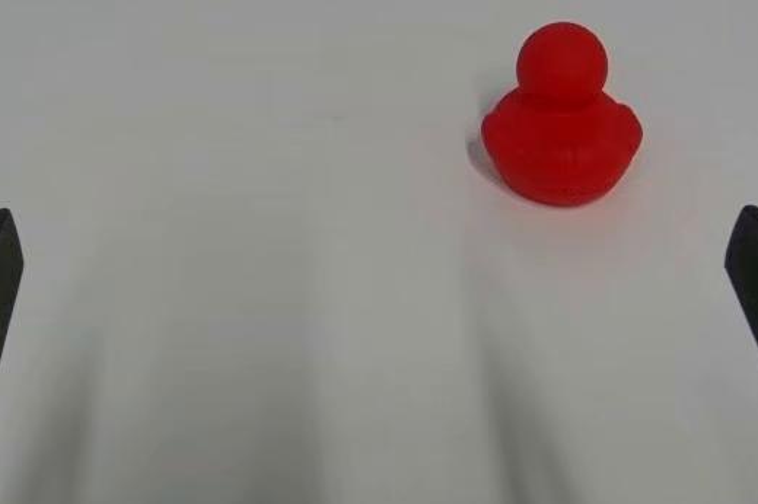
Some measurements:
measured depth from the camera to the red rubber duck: 11 in
